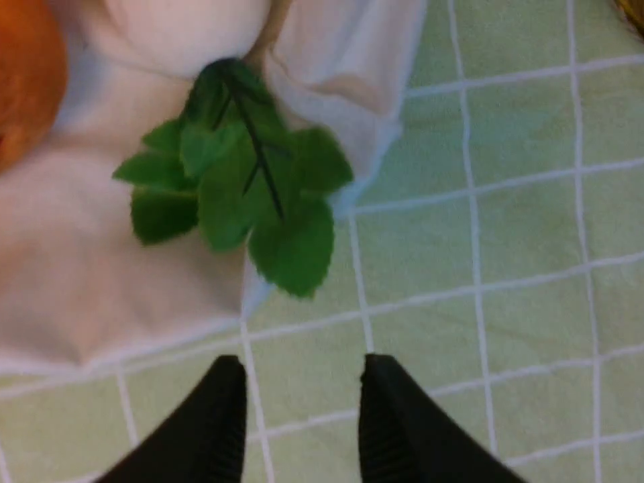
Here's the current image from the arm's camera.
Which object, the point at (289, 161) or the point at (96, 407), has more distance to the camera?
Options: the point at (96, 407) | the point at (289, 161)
the point at (96, 407)
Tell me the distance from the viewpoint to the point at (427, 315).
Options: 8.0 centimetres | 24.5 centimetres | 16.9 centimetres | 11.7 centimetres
24.5 centimetres
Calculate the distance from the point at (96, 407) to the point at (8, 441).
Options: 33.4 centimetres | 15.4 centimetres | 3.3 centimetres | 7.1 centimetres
3.3 centimetres
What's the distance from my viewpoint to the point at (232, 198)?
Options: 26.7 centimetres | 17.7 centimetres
17.7 centimetres
